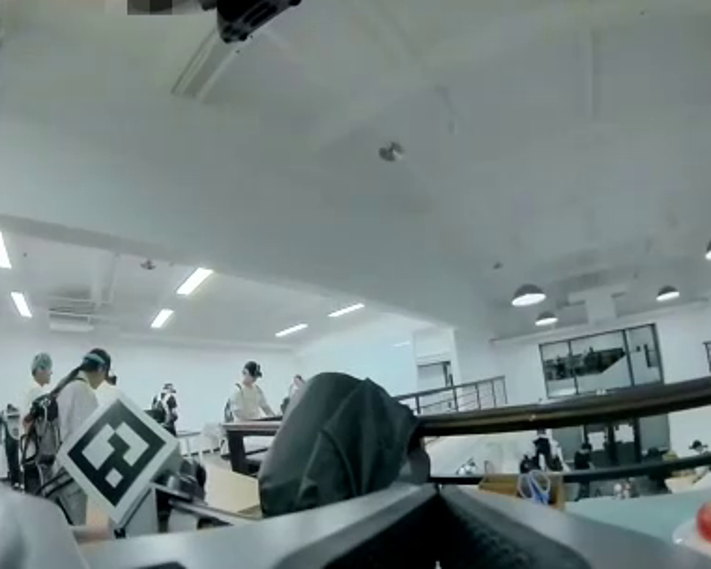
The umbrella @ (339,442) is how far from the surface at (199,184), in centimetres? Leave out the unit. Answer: 260.4
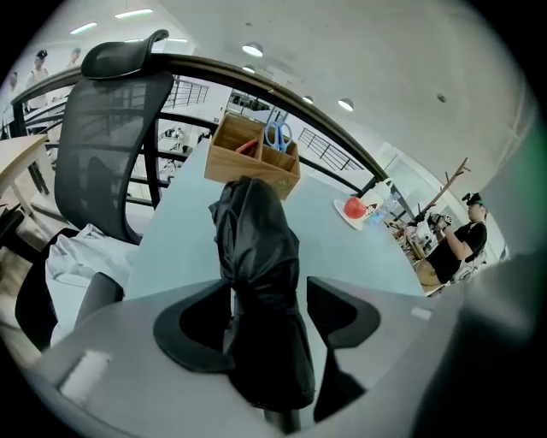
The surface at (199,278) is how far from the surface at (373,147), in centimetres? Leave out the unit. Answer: 539.0
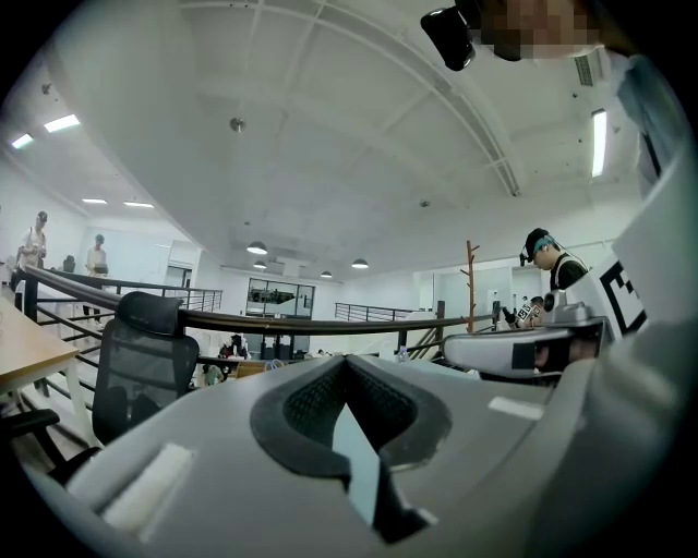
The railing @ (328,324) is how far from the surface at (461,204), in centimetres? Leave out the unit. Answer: 428.6
